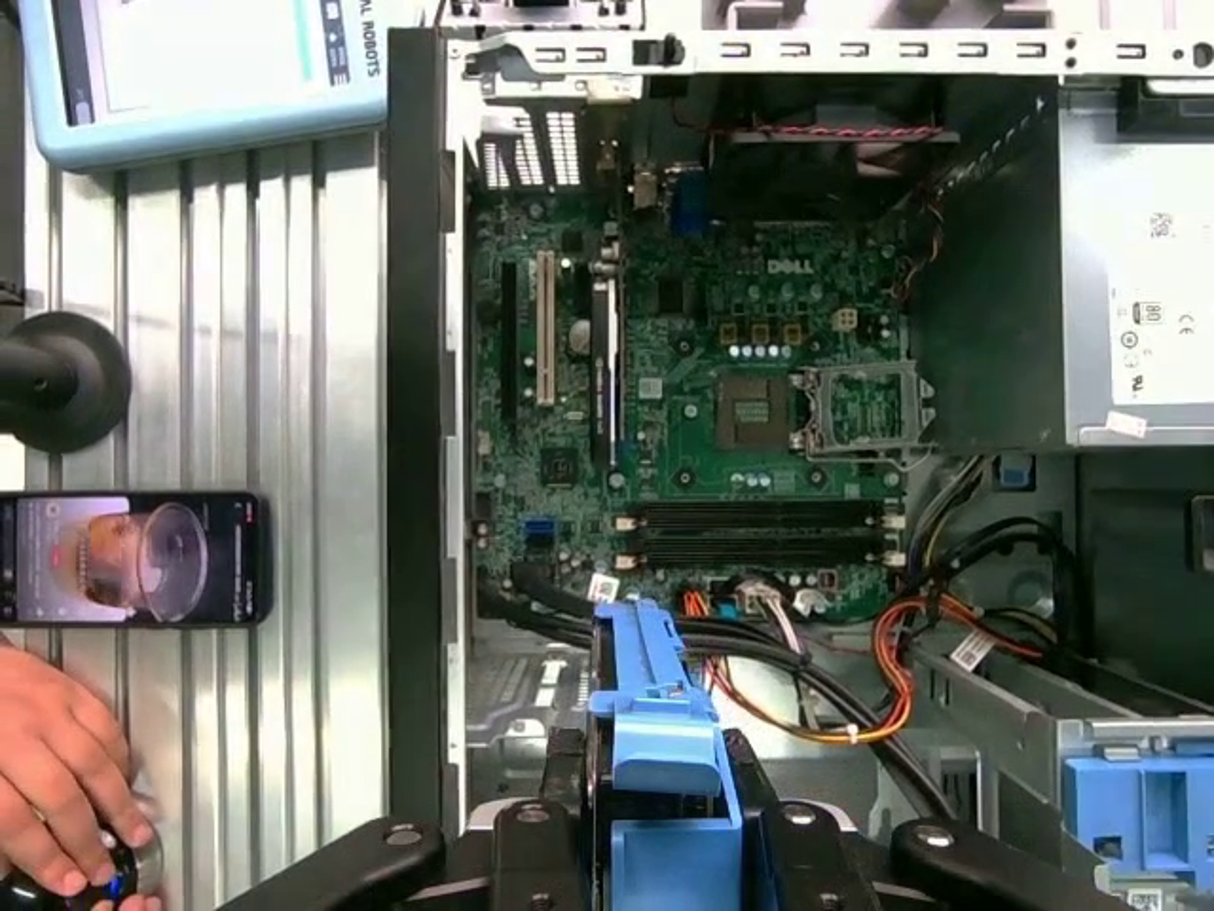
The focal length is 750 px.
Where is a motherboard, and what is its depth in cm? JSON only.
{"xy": [702, 397], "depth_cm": 42.8}
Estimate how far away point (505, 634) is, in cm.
43.5
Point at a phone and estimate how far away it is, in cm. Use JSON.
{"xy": [120, 558], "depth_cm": 43.0}
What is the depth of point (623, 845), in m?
0.12
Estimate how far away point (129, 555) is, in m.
0.43
